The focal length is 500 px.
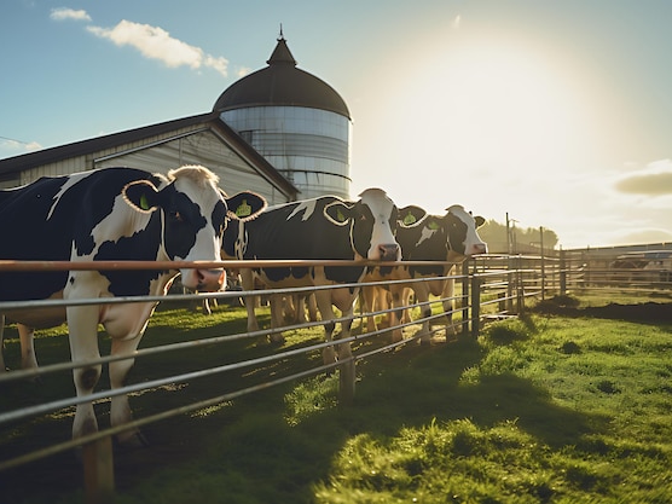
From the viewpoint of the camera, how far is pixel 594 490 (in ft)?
9.21

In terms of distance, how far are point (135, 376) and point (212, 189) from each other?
2.86 meters

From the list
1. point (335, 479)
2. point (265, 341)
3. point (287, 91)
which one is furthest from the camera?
point (287, 91)

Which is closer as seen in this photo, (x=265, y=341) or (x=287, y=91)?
(x=265, y=341)

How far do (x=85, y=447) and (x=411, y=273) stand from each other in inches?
263

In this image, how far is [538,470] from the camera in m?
3.03

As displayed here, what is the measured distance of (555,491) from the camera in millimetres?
2799

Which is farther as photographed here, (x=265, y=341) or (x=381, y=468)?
(x=265, y=341)

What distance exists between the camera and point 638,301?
14575 mm

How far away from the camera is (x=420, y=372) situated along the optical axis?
17.5 ft

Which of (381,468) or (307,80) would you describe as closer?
(381,468)

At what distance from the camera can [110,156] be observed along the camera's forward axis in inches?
499

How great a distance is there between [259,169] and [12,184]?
28.2ft

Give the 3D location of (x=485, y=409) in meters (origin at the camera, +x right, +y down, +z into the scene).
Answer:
(1.24, 1.31, 4.24)

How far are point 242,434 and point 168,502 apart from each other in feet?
3.02

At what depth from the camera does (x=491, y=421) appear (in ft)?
12.9

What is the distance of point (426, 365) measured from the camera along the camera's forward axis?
5.88m

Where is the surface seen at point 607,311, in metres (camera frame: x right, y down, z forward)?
(5.86, 1.28, 11.04)

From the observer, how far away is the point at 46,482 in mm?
2753

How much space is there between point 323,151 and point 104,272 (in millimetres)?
22051

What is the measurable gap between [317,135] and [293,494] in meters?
23.0

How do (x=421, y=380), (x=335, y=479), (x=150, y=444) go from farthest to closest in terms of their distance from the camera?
(x=421, y=380) > (x=150, y=444) > (x=335, y=479)

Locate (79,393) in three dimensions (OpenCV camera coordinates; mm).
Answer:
(-1662, 914, 3228)
